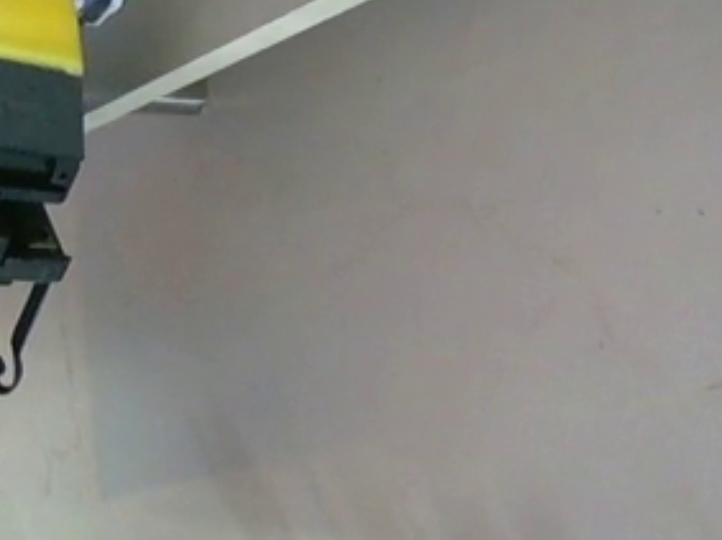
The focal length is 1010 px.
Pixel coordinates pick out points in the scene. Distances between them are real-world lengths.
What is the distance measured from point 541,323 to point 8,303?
0.448 meters

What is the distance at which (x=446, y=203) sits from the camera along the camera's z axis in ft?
1.111

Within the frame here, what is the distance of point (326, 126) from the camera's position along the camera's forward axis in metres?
0.388

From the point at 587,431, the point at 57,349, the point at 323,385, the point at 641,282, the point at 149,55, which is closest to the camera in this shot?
the point at 641,282

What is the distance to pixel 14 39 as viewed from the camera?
29.3 cm

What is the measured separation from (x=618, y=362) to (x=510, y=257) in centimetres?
5.1

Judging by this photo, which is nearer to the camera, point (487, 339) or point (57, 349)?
point (487, 339)

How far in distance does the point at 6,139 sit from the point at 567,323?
17.7 centimetres

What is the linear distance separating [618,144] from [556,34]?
40 mm

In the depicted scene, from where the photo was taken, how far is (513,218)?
1.035 feet

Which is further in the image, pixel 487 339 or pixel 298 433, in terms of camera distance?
pixel 298 433

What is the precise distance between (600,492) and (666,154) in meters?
0.103

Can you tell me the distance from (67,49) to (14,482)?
458 mm

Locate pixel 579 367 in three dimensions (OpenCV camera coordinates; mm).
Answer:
(66, 29, 299)

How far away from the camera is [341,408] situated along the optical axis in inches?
15.53

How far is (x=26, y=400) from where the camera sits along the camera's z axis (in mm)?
655

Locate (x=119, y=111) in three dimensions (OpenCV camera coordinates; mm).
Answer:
(-93, -62, 404)

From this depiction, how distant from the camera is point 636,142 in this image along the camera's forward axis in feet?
0.904

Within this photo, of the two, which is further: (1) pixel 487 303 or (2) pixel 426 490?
(2) pixel 426 490

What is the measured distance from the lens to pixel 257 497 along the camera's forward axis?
44.9 centimetres

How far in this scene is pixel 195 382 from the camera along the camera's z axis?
0.484 m

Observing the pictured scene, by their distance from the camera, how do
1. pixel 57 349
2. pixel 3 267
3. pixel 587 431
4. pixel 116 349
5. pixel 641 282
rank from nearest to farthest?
pixel 641 282
pixel 587 431
pixel 3 267
pixel 116 349
pixel 57 349

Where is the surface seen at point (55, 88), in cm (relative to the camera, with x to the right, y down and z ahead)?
(-9.0, -5.4, 30.8)
